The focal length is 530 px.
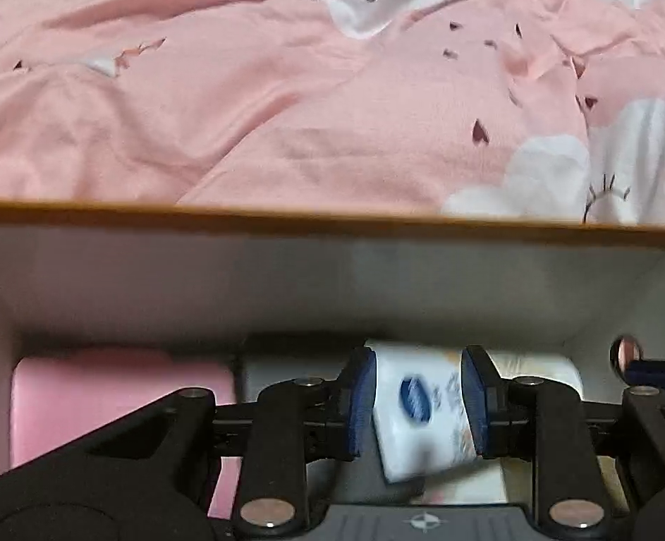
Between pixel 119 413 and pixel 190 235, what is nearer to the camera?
pixel 190 235

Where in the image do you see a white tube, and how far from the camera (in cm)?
(421, 415), 20.8 cm

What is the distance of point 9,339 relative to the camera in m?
0.196

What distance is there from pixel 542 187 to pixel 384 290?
0.143 metres

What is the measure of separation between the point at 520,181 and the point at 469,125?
0.143ft

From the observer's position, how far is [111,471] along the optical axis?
0.073 metres

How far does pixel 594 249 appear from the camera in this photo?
0.634ft

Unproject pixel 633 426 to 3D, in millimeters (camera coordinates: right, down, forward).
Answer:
(53, 29, 80)

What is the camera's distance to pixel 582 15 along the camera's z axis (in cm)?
50.1

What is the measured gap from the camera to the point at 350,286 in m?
0.195

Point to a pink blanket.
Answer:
(279, 44)

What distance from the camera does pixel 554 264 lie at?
0.656 ft

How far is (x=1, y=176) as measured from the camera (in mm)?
243

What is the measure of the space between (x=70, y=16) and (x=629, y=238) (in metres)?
0.430

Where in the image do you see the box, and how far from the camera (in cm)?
(309, 224), 16.2 cm

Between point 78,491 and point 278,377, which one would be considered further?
point 278,377

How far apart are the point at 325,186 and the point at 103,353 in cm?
13.8

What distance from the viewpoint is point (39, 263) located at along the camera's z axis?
6.46 inches

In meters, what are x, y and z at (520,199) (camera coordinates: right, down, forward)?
(0.105, -0.040, 0.281)

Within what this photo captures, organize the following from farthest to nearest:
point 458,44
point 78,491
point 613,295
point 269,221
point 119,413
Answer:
1. point 458,44
2. point 613,295
3. point 119,413
4. point 269,221
5. point 78,491
